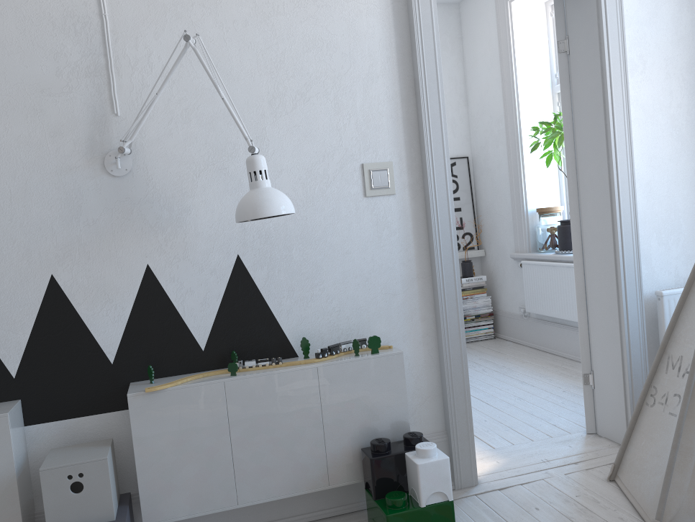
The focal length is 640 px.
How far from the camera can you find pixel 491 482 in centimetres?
261

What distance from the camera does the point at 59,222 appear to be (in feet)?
7.17

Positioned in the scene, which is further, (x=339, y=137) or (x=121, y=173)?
(x=339, y=137)

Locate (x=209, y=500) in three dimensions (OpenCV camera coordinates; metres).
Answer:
(-0.47, 0.82, 2.18)

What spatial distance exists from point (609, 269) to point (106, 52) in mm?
2202

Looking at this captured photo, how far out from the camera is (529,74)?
4879mm

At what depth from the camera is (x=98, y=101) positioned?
2.20 metres

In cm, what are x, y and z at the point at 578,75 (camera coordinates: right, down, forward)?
(103, -83, 286)

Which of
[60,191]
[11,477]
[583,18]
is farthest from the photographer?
[583,18]

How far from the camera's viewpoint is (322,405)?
89.5 inches

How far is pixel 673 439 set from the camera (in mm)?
2245

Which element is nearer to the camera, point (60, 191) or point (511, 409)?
point (60, 191)

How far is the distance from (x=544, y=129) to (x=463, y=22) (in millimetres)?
1512

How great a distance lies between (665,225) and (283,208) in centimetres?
181

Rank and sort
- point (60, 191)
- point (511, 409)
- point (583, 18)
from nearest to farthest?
point (60, 191) → point (583, 18) → point (511, 409)

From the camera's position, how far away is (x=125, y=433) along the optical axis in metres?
2.26

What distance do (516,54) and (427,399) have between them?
3259mm

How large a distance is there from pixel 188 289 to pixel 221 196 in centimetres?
36

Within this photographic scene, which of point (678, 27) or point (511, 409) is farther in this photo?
point (511, 409)

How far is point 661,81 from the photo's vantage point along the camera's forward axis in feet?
9.26

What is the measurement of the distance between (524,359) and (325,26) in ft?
10.0

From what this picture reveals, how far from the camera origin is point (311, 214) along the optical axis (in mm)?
2420

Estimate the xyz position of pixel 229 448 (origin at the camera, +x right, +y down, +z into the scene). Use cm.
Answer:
(-41, 64, 219)
